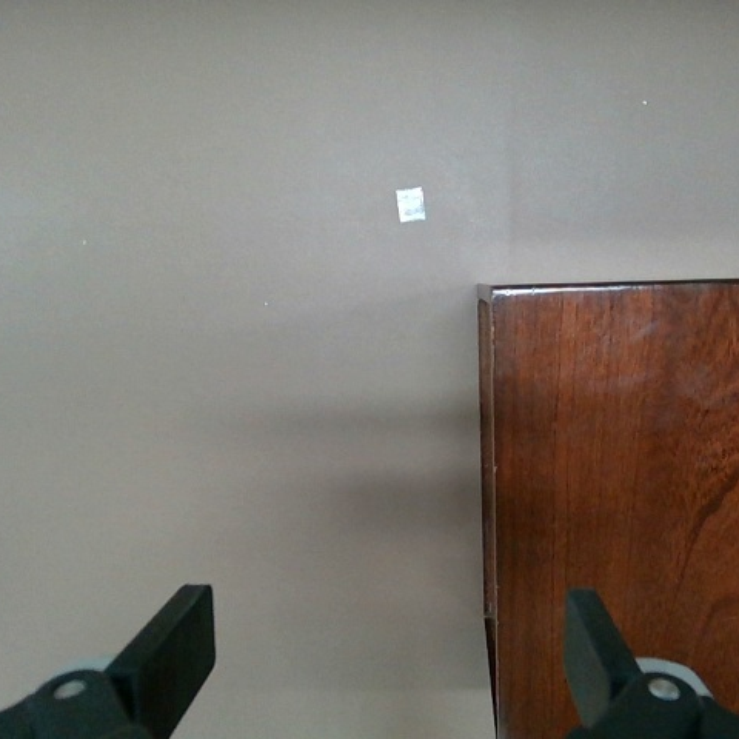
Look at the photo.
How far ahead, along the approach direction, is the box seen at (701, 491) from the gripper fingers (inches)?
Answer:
8 in
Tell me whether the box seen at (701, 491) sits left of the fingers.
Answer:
no
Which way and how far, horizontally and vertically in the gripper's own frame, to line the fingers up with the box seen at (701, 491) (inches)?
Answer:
right 7 in and down 1 in
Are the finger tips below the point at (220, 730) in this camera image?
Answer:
no
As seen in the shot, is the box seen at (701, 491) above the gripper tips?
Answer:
yes
